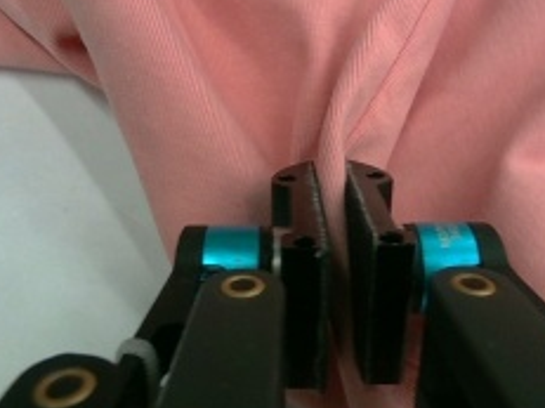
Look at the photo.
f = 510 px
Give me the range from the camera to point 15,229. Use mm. ~114 mm
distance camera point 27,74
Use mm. ~134 mm
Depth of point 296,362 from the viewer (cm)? ~8 cm
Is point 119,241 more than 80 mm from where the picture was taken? yep
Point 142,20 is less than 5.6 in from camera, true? yep
